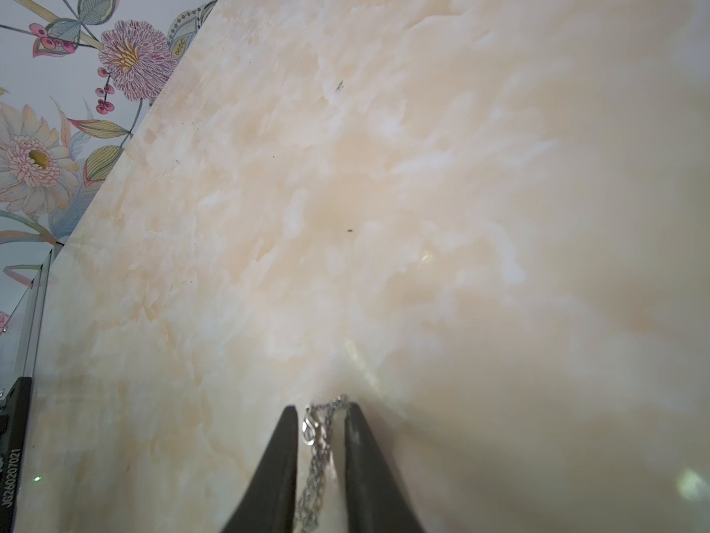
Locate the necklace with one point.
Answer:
(314, 443)

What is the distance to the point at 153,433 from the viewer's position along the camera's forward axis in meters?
0.151

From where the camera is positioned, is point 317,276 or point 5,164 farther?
point 5,164

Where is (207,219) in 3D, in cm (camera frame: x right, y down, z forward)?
(-10.0, -3.0, 18.8)

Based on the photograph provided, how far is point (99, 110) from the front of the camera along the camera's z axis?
35.7 centimetres

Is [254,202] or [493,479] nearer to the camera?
[493,479]

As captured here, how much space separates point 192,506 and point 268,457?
84 mm

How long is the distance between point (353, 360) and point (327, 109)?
12.2cm

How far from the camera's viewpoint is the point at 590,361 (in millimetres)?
78

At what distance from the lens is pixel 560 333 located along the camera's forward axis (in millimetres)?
82

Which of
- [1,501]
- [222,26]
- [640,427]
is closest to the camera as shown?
[640,427]

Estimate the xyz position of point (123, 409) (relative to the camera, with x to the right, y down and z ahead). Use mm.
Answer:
(-144, 83, 171)

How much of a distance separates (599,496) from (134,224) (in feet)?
1.065

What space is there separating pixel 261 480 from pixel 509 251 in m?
0.087

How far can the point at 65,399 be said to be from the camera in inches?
8.63

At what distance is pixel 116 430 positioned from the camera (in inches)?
6.62

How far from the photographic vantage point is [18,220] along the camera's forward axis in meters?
0.366

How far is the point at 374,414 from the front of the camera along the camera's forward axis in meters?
0.098
